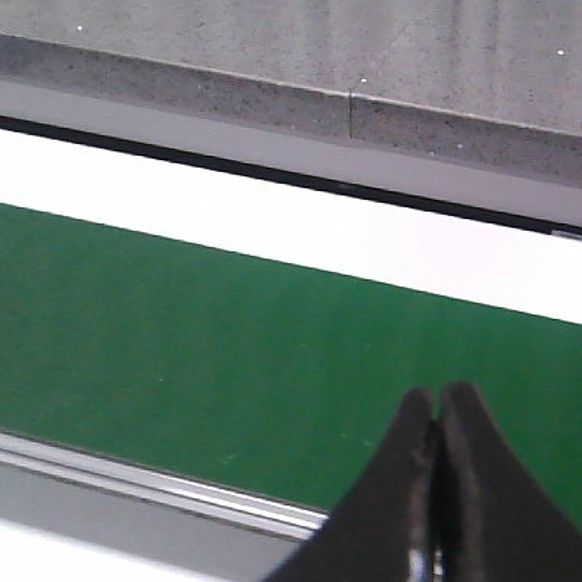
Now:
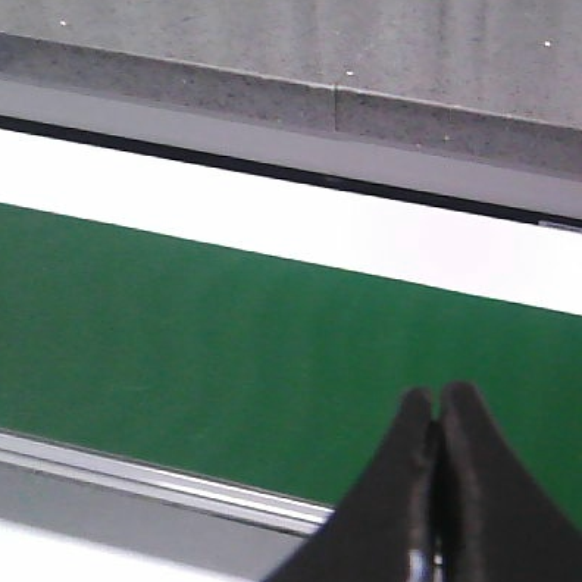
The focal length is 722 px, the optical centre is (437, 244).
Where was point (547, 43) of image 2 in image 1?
[560, 52]
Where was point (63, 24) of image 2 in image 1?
[80, 29]
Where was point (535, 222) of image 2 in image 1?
[548, 232]
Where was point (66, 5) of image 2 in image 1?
[82, 9]
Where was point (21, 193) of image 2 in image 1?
[34, 196]
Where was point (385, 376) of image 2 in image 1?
[397, 386]
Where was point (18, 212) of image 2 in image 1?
[32, 216]
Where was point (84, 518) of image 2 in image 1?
[93, 524]
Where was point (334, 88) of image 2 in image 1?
[348, 96]
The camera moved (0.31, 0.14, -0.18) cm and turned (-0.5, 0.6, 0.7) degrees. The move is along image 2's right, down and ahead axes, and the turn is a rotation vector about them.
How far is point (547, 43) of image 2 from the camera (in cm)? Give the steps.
Same point in image 1: (560, 52)
Lens distortion: small
Without the rotation = (560, 52) rotated by (0.5, -0.6, -0.7) degrees = (550, 44)
Disparity in x = 550 - 547 = 3 px, too small to triangulate
Depth ≈ 65.8 cm
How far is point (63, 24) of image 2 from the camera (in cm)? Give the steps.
Same point in image 1: (80, 29)
Lens distortion: small
Without the rotation = (80, 29) rotated by (0.5, -0.6, -0.7) degrees = (67, 25)
Disparity in x = 67 - 63 = 4 px, too small to triangulate
Depth ≈ 58.9 cm
